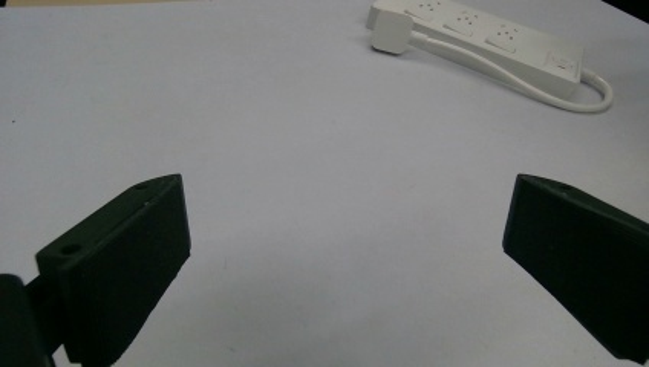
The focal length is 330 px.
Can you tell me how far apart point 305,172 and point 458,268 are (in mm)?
109

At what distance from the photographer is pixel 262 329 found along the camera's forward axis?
0.15 meters

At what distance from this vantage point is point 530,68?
307 mm

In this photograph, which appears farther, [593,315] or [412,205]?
[412,205]

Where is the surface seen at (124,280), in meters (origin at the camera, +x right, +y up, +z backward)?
(-0.040, -0.019, -0.066)

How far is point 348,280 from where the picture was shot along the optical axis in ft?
0.57

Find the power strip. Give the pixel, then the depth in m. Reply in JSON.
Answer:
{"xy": [490, 48], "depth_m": 0.319}

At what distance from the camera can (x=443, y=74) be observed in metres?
0.32

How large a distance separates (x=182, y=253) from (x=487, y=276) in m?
0.17

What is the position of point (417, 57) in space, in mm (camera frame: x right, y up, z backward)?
(94, 129, -338)

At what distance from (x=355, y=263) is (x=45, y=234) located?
16.1 cm

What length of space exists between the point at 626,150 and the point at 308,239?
0.29 metres

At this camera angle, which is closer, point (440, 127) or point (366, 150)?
point (366, 150)

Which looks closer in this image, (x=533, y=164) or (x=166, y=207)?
(x=166, y=207)

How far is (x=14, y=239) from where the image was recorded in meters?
0.17

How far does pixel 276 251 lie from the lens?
180 mm

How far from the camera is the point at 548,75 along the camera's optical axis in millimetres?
304

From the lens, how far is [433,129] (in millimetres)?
266
